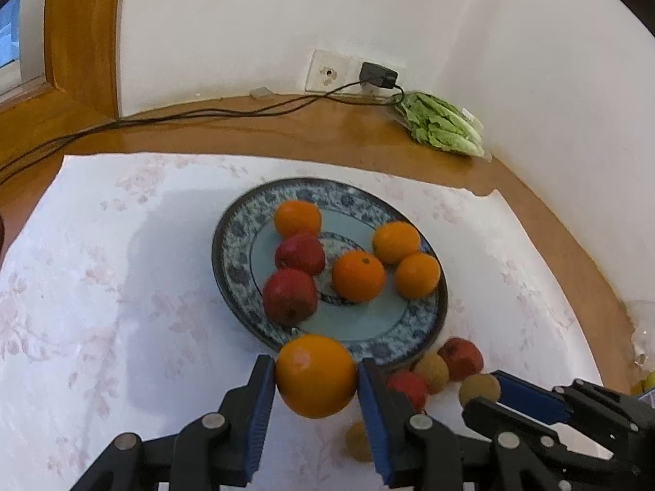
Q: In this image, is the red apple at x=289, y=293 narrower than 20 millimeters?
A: no
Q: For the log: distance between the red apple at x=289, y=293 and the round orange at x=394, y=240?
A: 9.8 centimeters
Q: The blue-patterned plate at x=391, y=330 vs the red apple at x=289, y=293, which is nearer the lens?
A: the red apple
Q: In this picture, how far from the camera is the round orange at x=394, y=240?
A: 21.5 centimeters
